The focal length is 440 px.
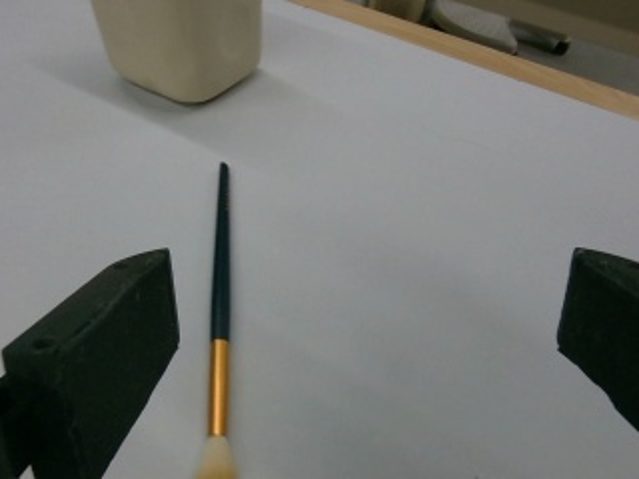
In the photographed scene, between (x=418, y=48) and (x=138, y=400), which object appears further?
(x=418, y=48)

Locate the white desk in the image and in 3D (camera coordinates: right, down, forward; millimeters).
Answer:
(428, 200), at (59, -21, 235)

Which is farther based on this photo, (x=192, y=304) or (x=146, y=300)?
(x=192, y=304)

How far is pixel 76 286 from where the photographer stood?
18.1cm

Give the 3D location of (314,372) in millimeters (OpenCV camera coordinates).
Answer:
(-2, 50, 165)

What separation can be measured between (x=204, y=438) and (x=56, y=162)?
0.554 feet

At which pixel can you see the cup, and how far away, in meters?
(178, 44), 0.237 meters

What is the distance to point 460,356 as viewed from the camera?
0.17 meters

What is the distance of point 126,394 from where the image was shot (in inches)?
3.01

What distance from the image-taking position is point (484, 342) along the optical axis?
0.586ft

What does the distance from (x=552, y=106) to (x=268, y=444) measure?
30.4 cm

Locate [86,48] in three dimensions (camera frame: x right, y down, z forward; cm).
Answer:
(-16.6, -13.7, 31.3)

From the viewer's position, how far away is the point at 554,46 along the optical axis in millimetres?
1785

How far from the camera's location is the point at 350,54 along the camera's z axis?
0.34 metres

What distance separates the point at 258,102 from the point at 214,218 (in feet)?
0.35

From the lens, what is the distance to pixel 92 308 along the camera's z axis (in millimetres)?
71

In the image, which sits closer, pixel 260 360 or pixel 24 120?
pixel 260 360

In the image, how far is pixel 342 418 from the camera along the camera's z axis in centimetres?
15.4

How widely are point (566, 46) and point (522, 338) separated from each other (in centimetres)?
208.4
